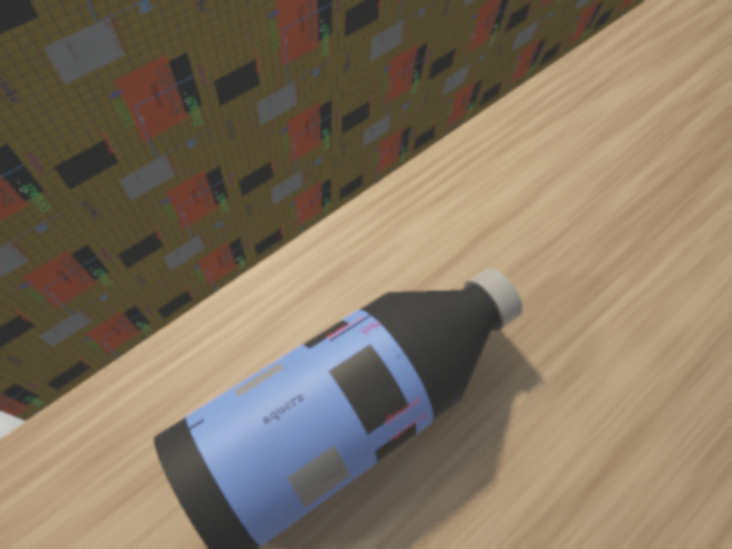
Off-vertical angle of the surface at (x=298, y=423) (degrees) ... 83 degrees
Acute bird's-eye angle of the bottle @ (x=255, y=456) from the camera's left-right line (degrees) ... 35 degrees
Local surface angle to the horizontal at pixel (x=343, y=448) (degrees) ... 42 degrees
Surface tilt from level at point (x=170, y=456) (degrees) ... 26 degrees
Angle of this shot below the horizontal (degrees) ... 64 degrees
